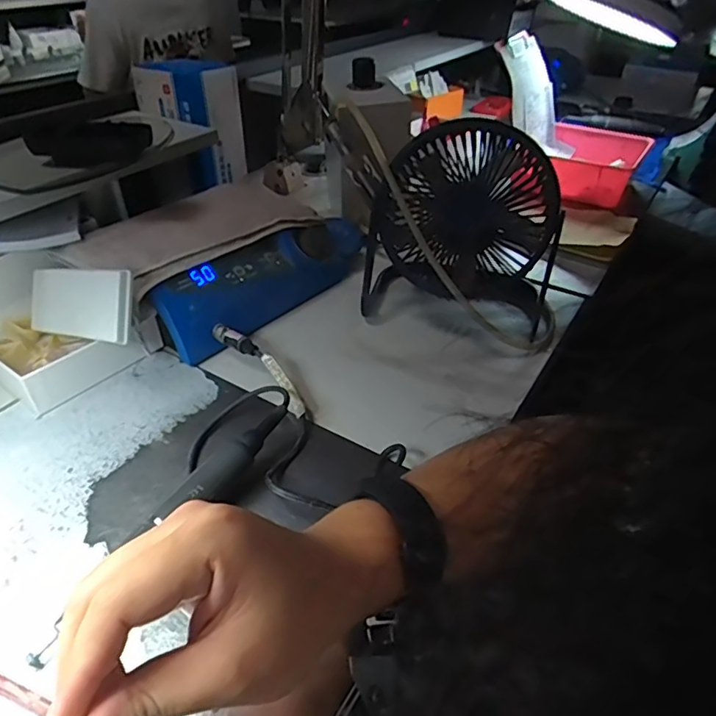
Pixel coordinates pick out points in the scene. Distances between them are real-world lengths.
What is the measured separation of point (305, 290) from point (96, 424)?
0.252m

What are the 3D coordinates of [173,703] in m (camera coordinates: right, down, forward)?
(-0.067, 0.125, 0.195)

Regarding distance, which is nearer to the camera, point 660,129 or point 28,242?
point 28,242

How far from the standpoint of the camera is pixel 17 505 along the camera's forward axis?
1.265ft

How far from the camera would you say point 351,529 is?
0.876 ft

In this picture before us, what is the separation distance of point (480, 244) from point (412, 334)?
0.405ft

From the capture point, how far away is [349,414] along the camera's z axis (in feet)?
1.650

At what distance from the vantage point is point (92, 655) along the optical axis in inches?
7.34

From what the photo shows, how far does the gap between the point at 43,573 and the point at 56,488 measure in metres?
0.070

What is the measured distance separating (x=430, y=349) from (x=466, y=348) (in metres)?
0.036

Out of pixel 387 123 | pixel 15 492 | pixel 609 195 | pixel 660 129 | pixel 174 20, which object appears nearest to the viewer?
pixel 15 492

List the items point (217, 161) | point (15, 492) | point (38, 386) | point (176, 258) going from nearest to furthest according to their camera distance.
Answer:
point (15, 492), point (38, 386), point (176, 258), point (217, 161)

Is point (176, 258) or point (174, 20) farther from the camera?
point (174, 20)

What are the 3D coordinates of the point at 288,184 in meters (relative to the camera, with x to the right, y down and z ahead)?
(-0.102, -0.254, 0.795)

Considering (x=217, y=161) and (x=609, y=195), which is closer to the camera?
(x=217, y=161)

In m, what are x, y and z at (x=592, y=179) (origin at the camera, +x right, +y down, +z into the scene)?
(0.358, -0.274, 0.827)

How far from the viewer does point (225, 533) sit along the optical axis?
0.211 metres

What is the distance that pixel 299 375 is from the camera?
50.6 centimetres

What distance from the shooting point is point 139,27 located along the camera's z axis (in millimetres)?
1390

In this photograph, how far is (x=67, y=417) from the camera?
0.455 meters

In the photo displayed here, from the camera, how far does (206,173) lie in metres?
0.716

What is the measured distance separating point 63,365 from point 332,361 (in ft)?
0.770

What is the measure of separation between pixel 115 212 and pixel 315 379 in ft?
1.061
